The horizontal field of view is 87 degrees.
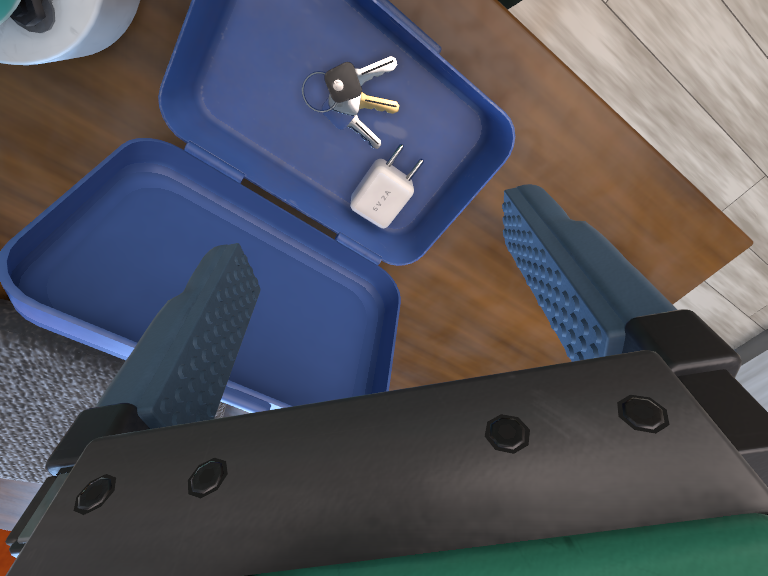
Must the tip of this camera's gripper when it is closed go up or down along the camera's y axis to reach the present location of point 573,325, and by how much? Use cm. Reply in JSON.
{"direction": "down", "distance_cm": 2.1}

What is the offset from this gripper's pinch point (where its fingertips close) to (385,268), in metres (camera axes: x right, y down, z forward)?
(0.004, -0.005, 0.258)

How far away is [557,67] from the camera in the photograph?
0.285 meters

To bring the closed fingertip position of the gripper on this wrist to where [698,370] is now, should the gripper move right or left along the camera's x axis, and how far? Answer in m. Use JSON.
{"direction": "right", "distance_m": 0.046}

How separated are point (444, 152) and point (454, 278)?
123 millimetres

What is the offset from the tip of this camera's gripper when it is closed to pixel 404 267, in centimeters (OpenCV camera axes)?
(2.2, -0.6, 25.8)

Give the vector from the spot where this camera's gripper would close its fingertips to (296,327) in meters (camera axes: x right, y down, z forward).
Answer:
(-0.058, 0.041, 0.159)

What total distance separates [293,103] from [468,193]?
14.3 cm

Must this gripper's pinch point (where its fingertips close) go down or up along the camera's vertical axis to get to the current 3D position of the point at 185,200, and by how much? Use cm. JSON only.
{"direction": "up", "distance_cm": 4.7}

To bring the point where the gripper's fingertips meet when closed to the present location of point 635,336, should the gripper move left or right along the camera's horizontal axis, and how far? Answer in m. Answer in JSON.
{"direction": "right", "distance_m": 0.041}

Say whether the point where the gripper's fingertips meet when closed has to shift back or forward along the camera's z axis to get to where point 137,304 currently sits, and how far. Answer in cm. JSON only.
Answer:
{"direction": "forward", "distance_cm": 10.5}

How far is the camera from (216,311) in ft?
0.320

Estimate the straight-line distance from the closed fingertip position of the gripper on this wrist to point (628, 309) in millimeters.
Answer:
72

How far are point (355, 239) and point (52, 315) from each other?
0.631ft

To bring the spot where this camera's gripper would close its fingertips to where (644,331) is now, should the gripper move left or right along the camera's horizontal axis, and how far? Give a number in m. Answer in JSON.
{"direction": "right", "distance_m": 0.042}

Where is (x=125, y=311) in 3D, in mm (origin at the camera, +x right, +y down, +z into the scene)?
(-141, 13, 220)

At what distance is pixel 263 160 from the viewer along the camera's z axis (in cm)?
30.6

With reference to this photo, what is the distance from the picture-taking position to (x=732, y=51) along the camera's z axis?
0.958 meters

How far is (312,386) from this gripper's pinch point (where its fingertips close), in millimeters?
168

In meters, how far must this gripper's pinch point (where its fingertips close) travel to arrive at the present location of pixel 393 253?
0.213
